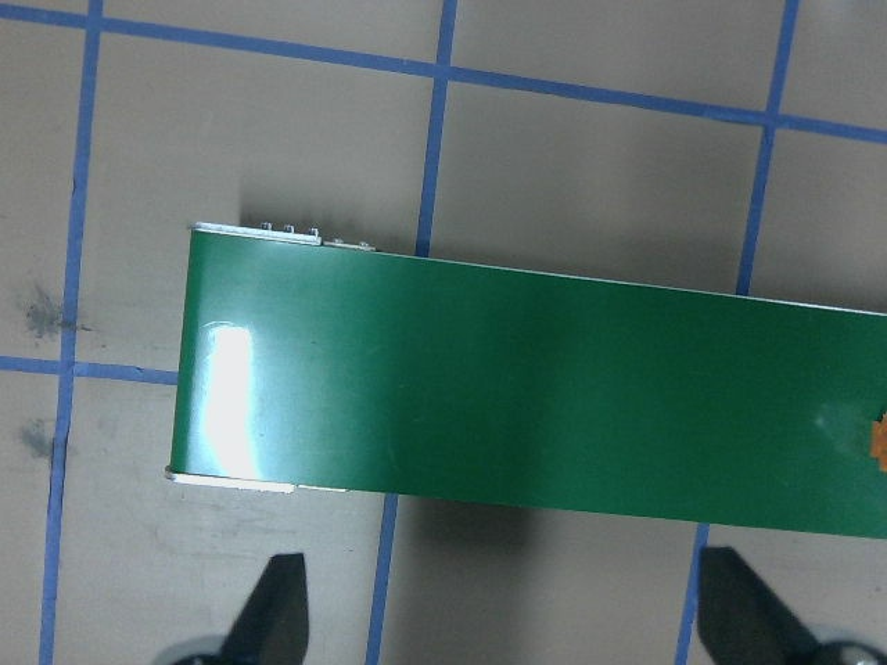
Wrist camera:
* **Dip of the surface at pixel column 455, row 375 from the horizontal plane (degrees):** 1
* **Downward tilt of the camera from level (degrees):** 84
